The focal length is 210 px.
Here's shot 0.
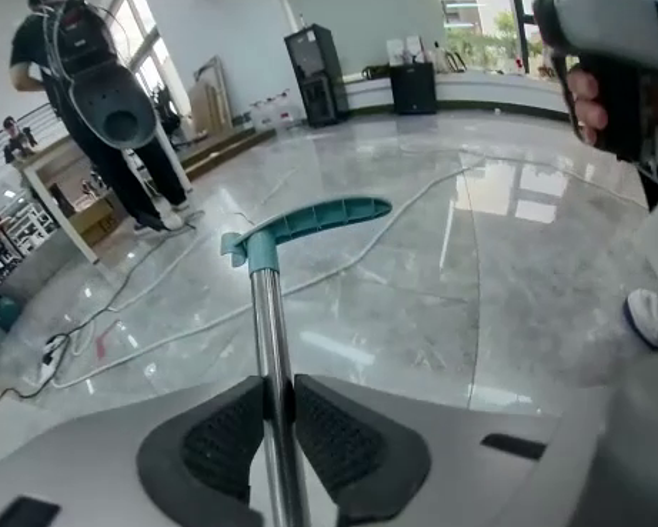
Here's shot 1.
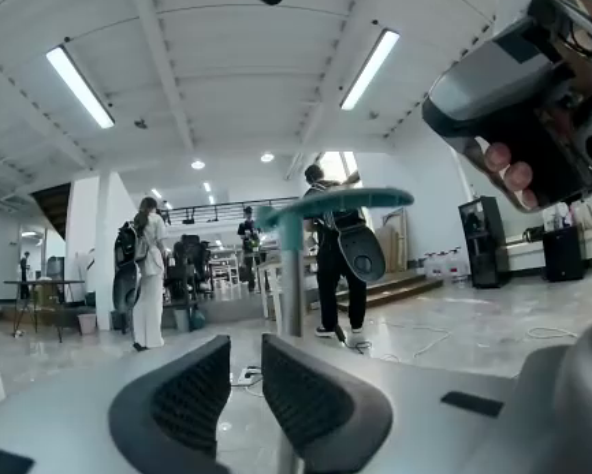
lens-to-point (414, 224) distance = 147 in
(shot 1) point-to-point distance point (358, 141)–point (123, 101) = 154 in
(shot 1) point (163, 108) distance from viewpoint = 83 in
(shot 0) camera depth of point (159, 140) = 34 in
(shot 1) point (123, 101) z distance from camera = 67 in
